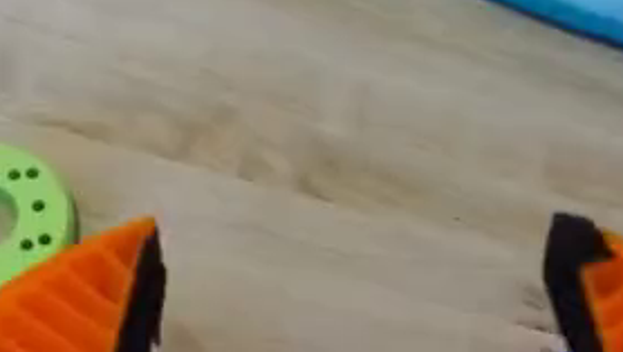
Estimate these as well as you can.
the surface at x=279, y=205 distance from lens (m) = 0.46
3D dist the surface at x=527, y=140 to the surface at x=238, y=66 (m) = 0.19
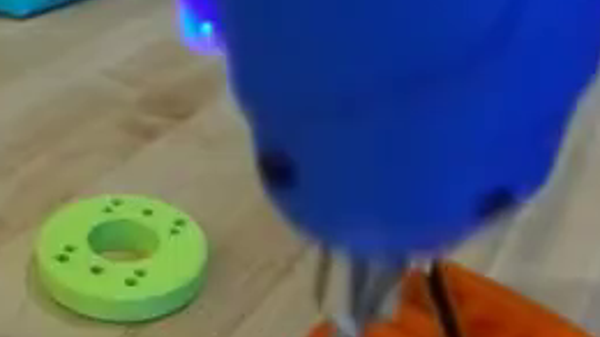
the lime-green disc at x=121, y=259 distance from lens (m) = 0.44
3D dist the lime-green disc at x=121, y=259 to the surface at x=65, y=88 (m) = 0.20
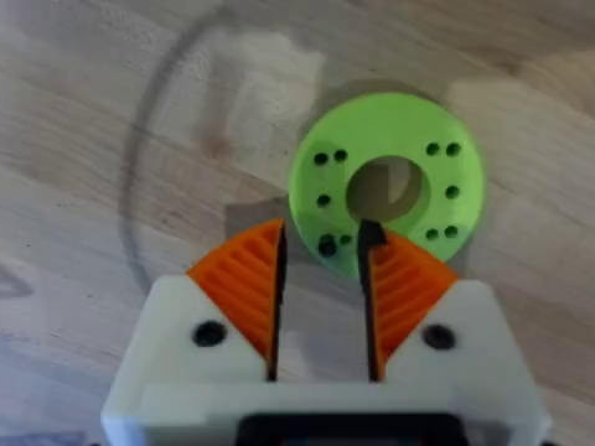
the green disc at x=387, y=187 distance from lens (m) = 0.22
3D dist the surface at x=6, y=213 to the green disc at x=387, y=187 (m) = 0.19
